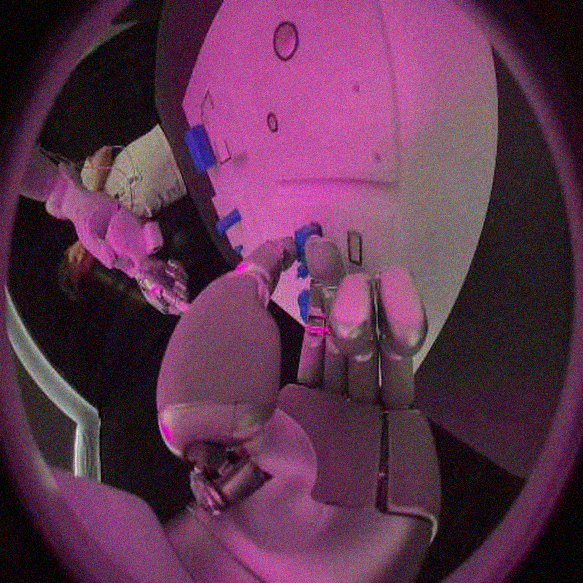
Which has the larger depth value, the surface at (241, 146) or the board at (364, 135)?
surface at (241, 146)
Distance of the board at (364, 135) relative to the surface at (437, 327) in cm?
11.8
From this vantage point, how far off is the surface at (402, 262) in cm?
9.5
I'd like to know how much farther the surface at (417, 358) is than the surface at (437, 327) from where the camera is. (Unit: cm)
3.4
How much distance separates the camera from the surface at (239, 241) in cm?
29.8
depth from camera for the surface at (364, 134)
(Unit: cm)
6.5
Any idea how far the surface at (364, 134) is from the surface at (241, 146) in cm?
13.8
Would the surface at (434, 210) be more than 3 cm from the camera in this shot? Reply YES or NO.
YES
